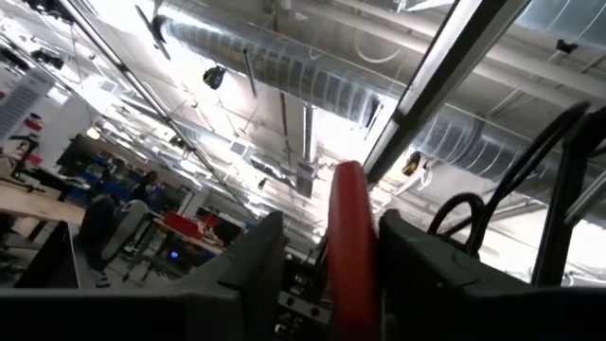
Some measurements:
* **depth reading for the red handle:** 9.3 cm.
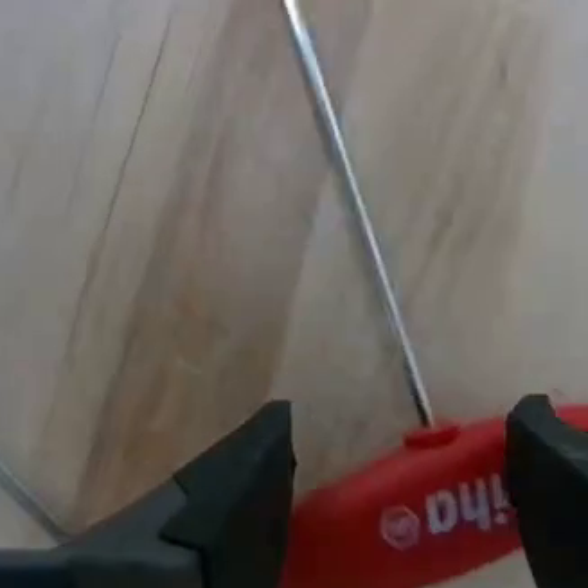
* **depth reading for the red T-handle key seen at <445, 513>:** 10.1 cm.
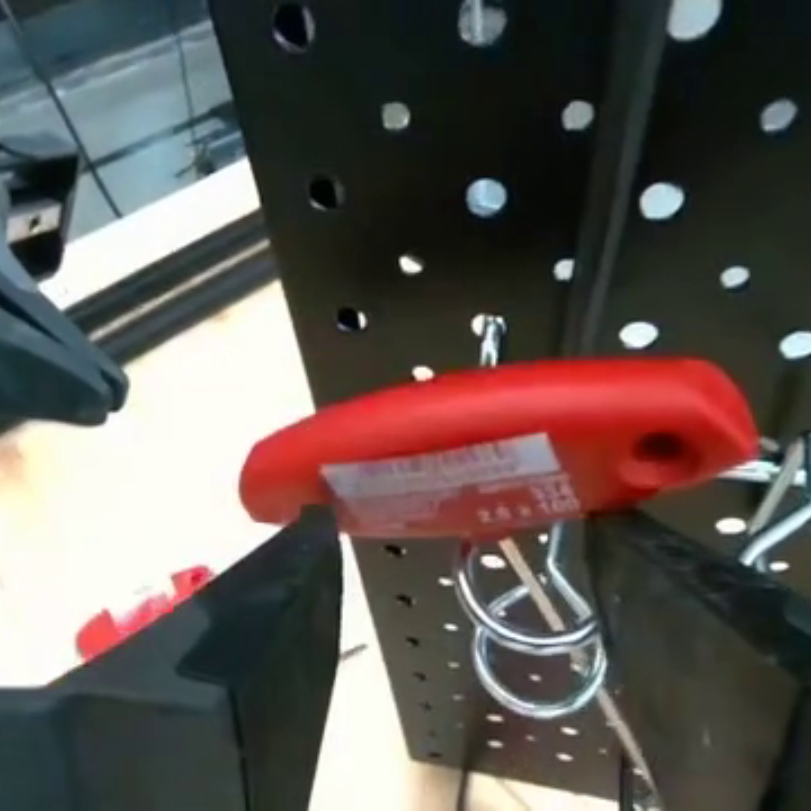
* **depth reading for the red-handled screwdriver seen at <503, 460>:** 9.3 cm.
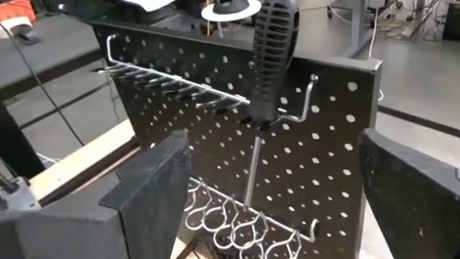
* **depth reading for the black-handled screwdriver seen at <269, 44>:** 19.8 cm.
